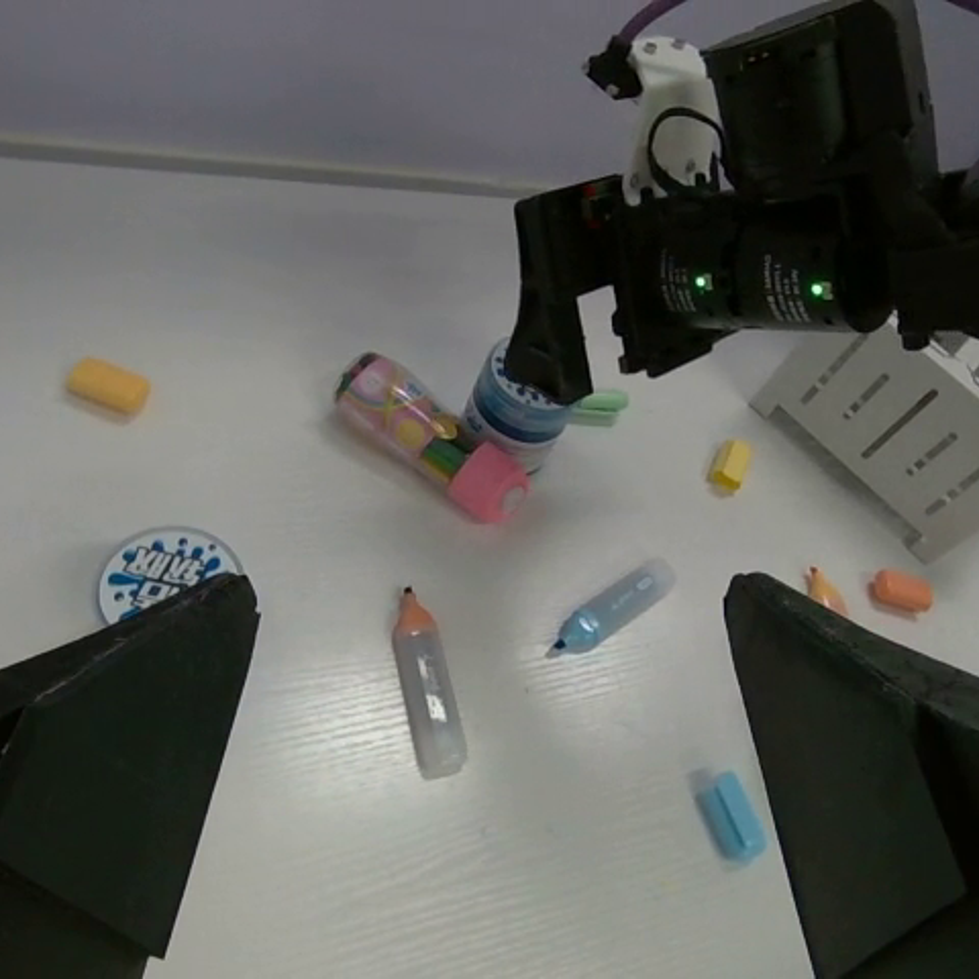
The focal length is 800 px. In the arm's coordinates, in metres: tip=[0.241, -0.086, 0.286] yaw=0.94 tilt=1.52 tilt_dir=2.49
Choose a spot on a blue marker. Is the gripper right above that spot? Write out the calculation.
Blue marker: pixel (610, 610)
Where the gripper would land: (324, 879)
Error right in the picture ≈ 0.149 m
Error up in the picture ≈ 0.156 m
Picture right, in the arm's axes = (cos(yaw), sin(yaw)) = (cos(0.94), sin(0.94)) = (0.590, 0.808)
Picture up, in the arm's axes = (-sin(yaw), cos(yaw)) = (-0.808, 0.590)
Move = error right × picture right + error up × picture up = 0.149 × (0.590, 0.808) + 0.156 × (-0.808, 0.590) = (-0.038, 0.212) m
Target = tip + move = (0.241, -0.086) + (-0.038, 0.212) = (0.203, 0.126) m
Length of the move = √((-0.038)² + 0.212²) = 0.215 m
Lined up (within 0.02 m)? 0.215 ≥ 0.02, so no
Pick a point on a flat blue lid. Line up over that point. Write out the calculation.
Flat blue lid: pixel (168, 574)
Where the gripper would land: (324, 879)
Error right in the picture ≈ -0.090 m
Error up in the picture ≈ 0.106 m
Picture right, in the arm's axes = (cos(yaw), sin(yaw)) = (cos(0.94), sin(0.94)) = (0.590, 0.808)
Picture up, in the arm's axes = (-sin(yaw), cos(yaw)) = (-0.808, 0.590)
Move = error right × picture right + error up × picture up = -0.090 × (0.590, 0.808) + 0.106 × (-0.808, 0.590) = (-0.139, -0.010) m
Target = tip + move = (0.241, -0.086) + (-0.139, -0.010) = (0.102, -0.096) m
Length of the move = √((-0.139)² + (-0.010)²) = 0.139 m
Lined up to begin with (within 0.02 m)? 0.139 ≥ 0.02, so no
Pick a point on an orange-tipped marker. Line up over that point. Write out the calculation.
Orange-tipped marker: pixel (429, 682)
Where the gripper would land: (324, 879)
Error right in the picture ≈ 0.041 m
Error up in the picture ≈ 0.097 m
Picture right, in the arm's axes = (cos(yaw), sin(yaw)) = (cos(0.94), sin(0.94)) = (0.590, 0.808)
Picture up, in the arm's axes = (-sin(yaw), cos(yaw)) = (-0.808, 0.590)
Move = error right × picture right + error up × picture up = 0.041 × (0.590, 0.808) + 0.097 × (-0.808, 0.590) = (-0.054, 0.090) m
Target = tip + move = (0.241, -0.086) + (-0.054, 0.090) = (0.187, 0.004) m
Length of the move = √((-0.054)² + 0.090²) = 0.105 m
Lined up to begin with (within 0.02 m)? 0.105 ≥ 0.02, so no
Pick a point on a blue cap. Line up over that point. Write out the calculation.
Blue cap: pixel (727, 812)
Where the gripper would land: (324, 879)
Error right in the picture ≈ 0.209 m
Error up in the picture ≈ 0.043 m
Picture right, in the arm's axes = (cos(yaw), sin(yaw)) = (cos(0.94), sin(0.94)) = (0.590, 0.808)
Picture up, in the arm's axes = (-sin(yaw), cos(yaw)) = (-0.808, 0.590)
Move = error right × picture right + error up × picture up = 0.209 × (0.590, 0.808) + 0.043 × (-0.808, 0.590) = (0.089, 0.194) m
Target = tip + move = (0.241, -0.086) + (0.089, 0.194) = (0.330, 0.108) m
Length of the move = √(0.089² + 0.194²) = 0.213 m
Lined up to begin with (within 0.02 m)? 0.213 ≥ 0.02, so no
